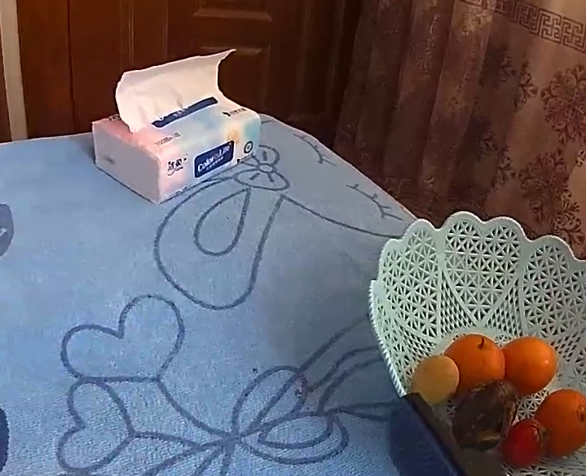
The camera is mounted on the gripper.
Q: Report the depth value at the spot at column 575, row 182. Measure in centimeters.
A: That's 68.3 cm.
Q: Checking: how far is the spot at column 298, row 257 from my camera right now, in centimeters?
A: It's roughly 36.1 cm from the lens.
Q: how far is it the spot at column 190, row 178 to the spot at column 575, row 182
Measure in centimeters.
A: I get 59.5 cm.
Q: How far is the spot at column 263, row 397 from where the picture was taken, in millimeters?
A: Roughly 260 mm from the viewpoint.
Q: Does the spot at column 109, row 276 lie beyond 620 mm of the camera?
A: No
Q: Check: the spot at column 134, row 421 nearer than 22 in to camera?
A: Yes
